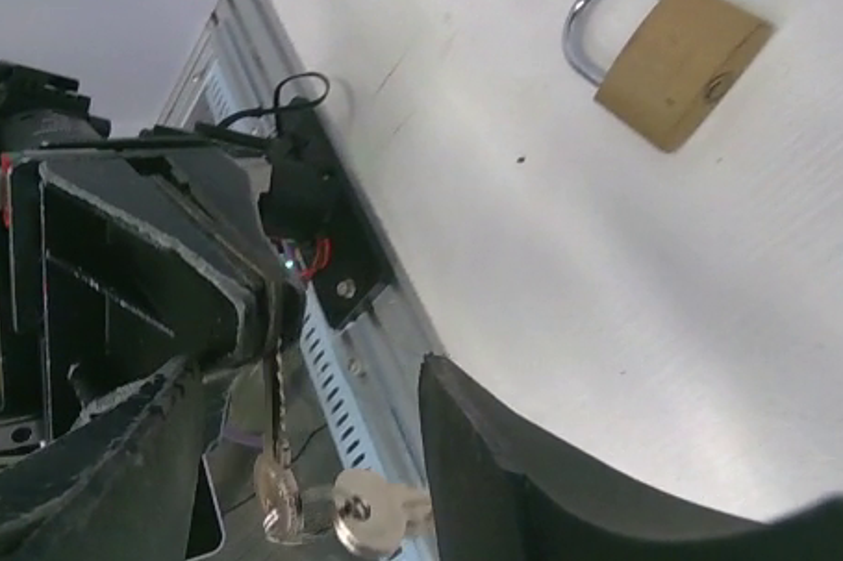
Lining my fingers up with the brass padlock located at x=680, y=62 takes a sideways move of 16.7 cm right.
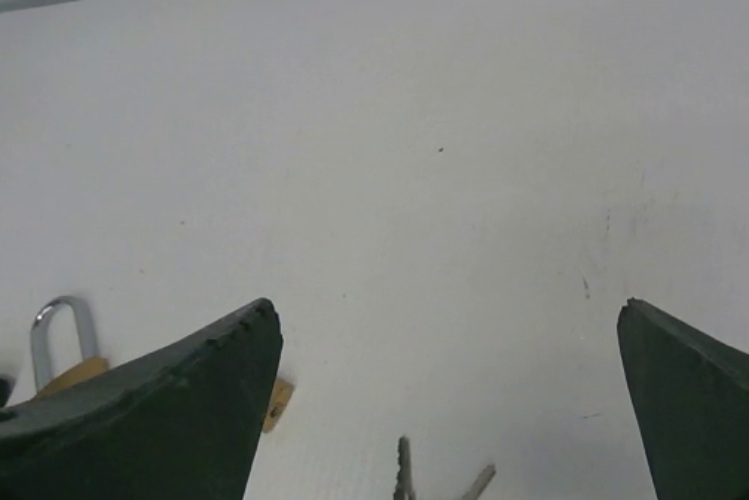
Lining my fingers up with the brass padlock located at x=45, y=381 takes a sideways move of 29.4 cm left.
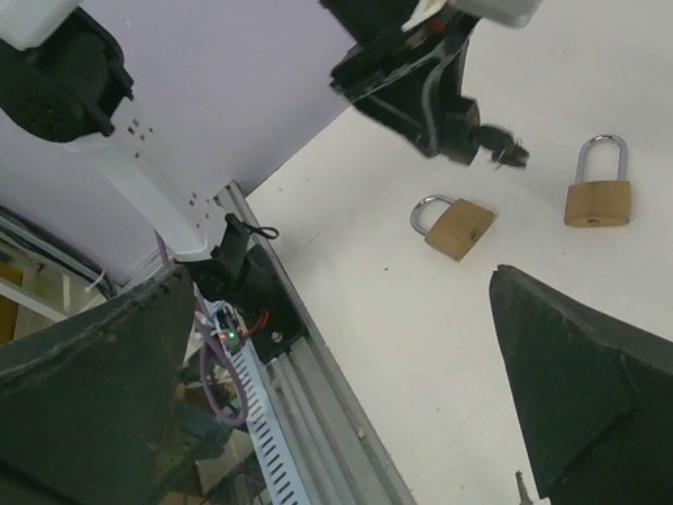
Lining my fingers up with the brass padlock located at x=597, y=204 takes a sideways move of 24.2 cm right.
